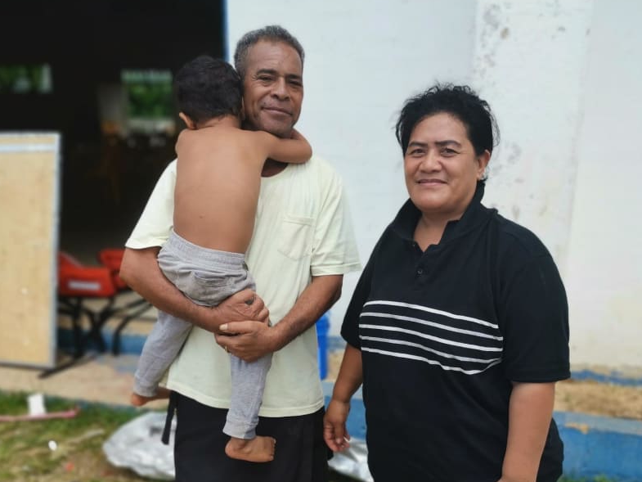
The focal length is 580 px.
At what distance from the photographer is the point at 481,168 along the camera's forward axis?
150 cm

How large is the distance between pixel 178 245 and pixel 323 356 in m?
2.10

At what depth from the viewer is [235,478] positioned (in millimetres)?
1756

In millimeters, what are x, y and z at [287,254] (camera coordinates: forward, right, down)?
(1678, -97, 38)

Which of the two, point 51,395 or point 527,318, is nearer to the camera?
point 527,318

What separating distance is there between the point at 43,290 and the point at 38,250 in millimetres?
288

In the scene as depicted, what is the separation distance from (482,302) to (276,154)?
722mm

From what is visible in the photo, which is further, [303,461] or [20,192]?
[20,192]

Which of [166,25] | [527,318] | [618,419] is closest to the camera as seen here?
[527,318]

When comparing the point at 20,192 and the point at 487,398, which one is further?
the point at 20,192

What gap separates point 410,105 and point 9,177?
3.66 metres

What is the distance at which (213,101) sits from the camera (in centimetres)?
167

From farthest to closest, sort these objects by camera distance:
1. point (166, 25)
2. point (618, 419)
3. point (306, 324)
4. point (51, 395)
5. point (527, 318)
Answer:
1. point (166, 25)
2. point (51, 395)
3. point (618, 419)
4. point (306, 324)
5. point (527, 318)

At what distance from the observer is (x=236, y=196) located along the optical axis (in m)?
1.58

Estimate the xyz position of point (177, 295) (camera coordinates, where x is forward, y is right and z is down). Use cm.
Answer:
(161, -40, 15)

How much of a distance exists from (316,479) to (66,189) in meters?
10.8

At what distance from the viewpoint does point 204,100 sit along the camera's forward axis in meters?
1.67

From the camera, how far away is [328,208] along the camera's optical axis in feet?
5.69

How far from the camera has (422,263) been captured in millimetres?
1454

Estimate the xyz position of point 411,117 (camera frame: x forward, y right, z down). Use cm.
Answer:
(151, 24, -32)

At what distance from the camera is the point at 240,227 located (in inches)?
62.5

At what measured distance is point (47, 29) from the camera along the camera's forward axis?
10.1m

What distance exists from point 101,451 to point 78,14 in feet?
25.2
